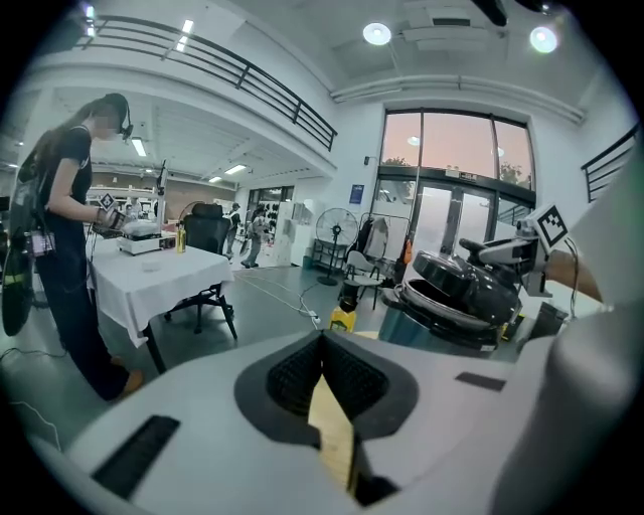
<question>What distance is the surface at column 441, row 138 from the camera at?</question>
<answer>2.31m.</answer>
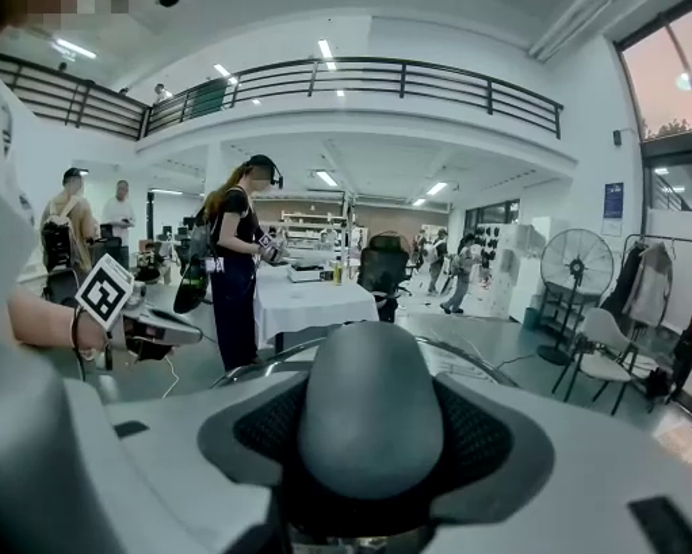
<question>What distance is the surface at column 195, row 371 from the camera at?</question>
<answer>1.49m.</answer>
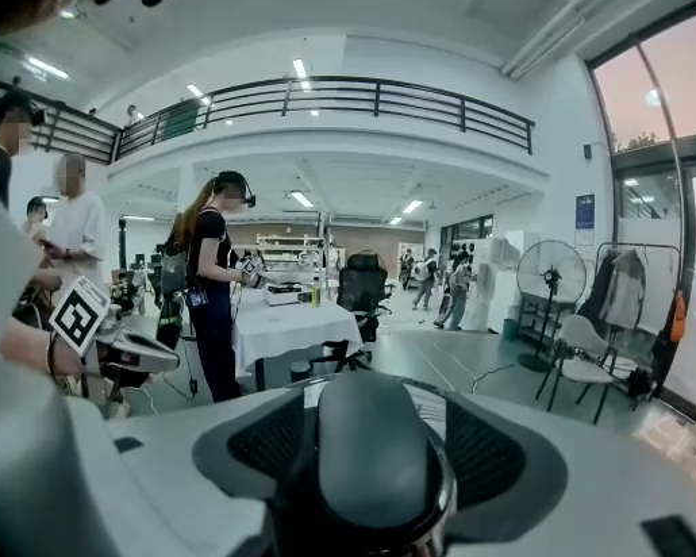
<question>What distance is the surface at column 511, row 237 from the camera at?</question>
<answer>2.75m.</answer>
